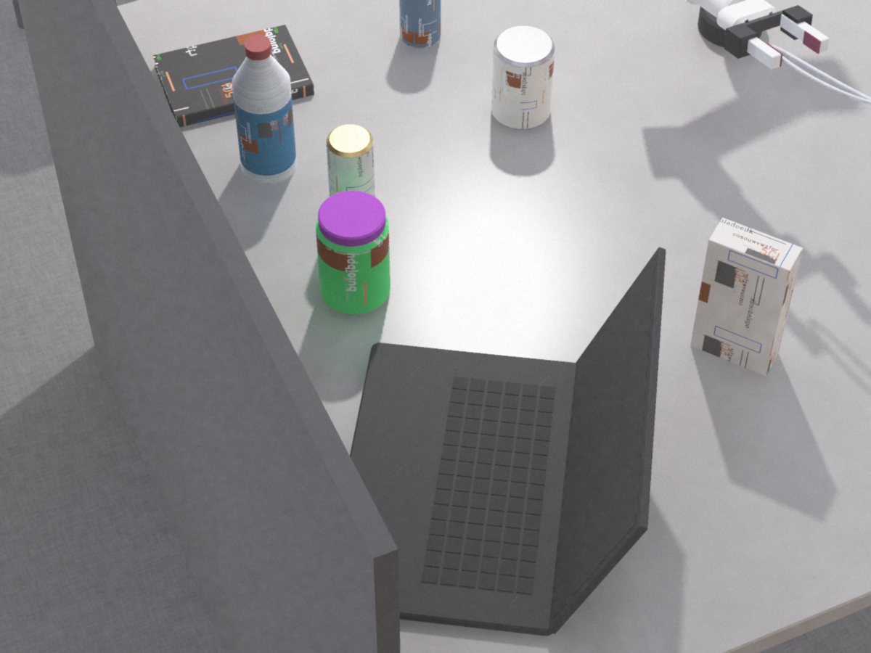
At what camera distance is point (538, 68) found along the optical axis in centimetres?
215.7

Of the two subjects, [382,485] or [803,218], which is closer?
[382,485]

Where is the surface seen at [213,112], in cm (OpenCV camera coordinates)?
(-27.5, -26.5, 223.6)

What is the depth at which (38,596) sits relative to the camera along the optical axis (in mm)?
2560

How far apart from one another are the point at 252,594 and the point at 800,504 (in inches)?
24.44

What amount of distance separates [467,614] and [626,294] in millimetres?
373

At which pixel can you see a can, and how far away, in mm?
[522,77], 2163 mm

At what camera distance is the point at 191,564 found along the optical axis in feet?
8.35

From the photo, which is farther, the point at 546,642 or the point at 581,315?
the point at 581,315

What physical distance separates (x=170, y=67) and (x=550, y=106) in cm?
48.1

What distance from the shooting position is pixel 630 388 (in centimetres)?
176.1

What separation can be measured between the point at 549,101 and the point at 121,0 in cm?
142.9

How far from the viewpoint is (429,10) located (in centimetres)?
228.0

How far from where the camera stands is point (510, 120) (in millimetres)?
2221

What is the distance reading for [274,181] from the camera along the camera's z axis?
7.113 ft

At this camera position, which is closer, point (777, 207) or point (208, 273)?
point (208, 273)

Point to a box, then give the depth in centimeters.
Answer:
[745, 295], 190.9 centimeters

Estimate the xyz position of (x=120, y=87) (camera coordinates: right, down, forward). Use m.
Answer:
(-0.305, -0.232, 1.751)

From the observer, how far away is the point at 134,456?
8.921 feet
